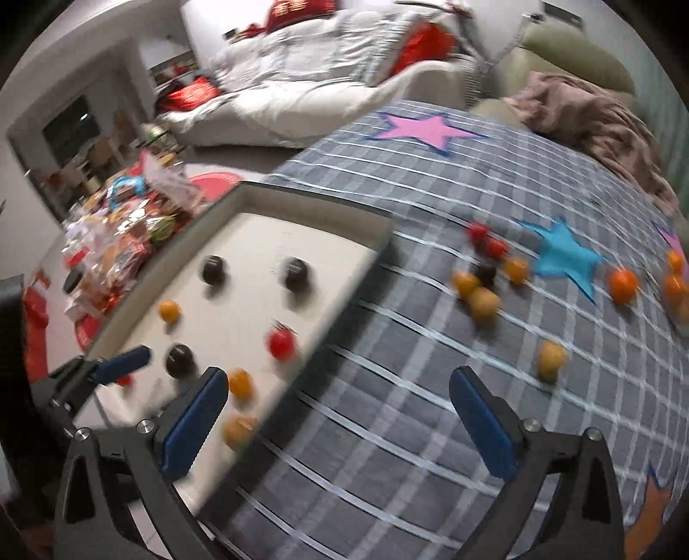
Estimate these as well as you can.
[INFO] front-most of the surface at [354, 461], the surface at [263, 195]: the surface at [354, 461]
[INFO] the surface at [550, 208] camera range: 0.242 m
[INFO] the surface at [462, 94] depth from viewpoint: 0.635 m
[INFO] the surface at [511, 157] distance from viewpoint: 0.316 m
[INFO] larger camera distance the surface at [253, 188] or the surface at [424, 287]: the surface at [253, 188]
[INFO] Distance (the surface at [550, 208], the surface at [424, 287]): 0.227 m
